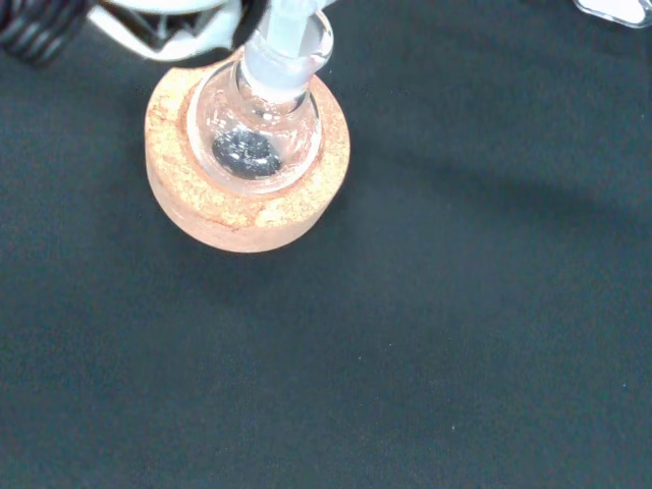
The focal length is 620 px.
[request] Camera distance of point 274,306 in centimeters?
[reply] approx. 25.1 cm
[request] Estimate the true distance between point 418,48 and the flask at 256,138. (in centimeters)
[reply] approx. 12.5 cm
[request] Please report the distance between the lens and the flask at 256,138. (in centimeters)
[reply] approx. 22.5 cm
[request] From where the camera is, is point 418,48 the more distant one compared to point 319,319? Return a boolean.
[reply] true
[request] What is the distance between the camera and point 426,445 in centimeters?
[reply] approx. 25.1 cm
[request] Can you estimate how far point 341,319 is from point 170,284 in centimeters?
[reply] approx. 7.0 cm
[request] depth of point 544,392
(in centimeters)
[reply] approx. 27.2 cm
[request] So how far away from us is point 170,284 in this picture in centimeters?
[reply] approx. 24.2 cm
